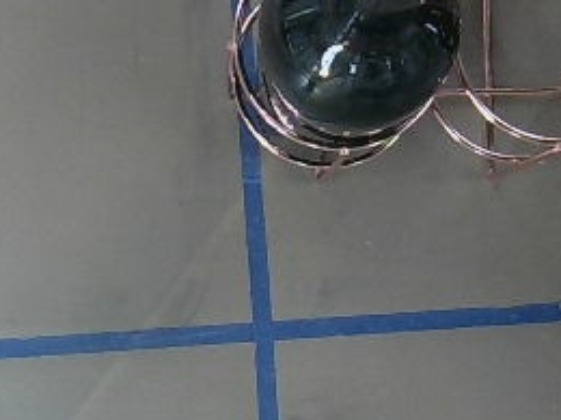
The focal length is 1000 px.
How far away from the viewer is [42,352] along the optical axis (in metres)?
0.496

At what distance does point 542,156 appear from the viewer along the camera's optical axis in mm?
497

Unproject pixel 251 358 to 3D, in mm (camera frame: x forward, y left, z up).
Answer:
(501, 15, -75)

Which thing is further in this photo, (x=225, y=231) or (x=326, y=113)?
(x=225, y=231)

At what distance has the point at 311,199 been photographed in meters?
0.509

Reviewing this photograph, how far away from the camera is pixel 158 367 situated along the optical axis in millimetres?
498

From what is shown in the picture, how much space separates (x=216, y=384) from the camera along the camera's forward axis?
49.9 centimetres

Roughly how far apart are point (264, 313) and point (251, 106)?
0.120 m

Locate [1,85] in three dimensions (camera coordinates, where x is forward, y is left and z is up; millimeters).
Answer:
(507, 141, 63)

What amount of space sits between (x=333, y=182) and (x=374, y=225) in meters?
0.030

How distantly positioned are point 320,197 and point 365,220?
26 mm

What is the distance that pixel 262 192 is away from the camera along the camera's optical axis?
0.508 meters

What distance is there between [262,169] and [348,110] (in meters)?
0.159

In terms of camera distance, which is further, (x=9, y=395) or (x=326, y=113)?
(x=9, y=395)

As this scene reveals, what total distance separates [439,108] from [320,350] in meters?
0.137

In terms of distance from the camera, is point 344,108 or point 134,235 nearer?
point 344,108

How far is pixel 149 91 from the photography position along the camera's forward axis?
51.0 centimetres

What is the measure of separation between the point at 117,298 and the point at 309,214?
0.106 metres

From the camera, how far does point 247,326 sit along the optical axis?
0.502 m

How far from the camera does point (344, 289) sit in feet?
1.660

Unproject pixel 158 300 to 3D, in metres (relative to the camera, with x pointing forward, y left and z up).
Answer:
(0.501, 0.062, -0.046)
